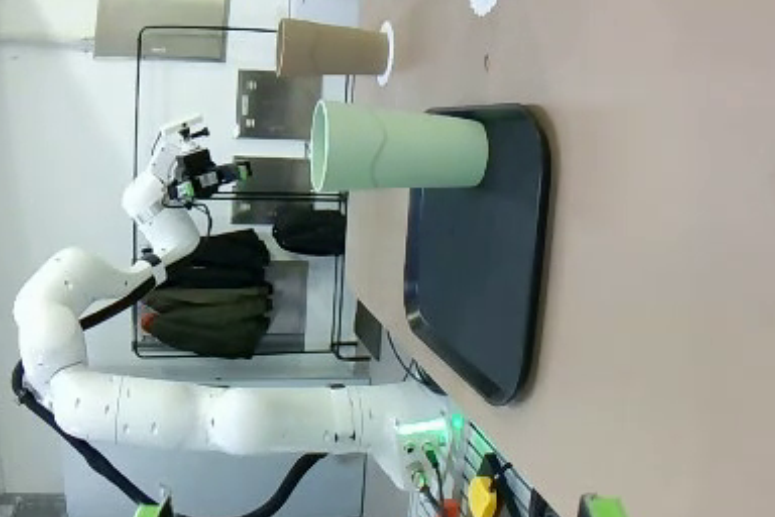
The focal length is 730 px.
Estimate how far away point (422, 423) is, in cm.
114.3
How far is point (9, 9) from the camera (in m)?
3.778
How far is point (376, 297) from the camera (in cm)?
109.1
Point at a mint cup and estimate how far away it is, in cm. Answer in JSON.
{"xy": [366, 148], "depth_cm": 63.4}
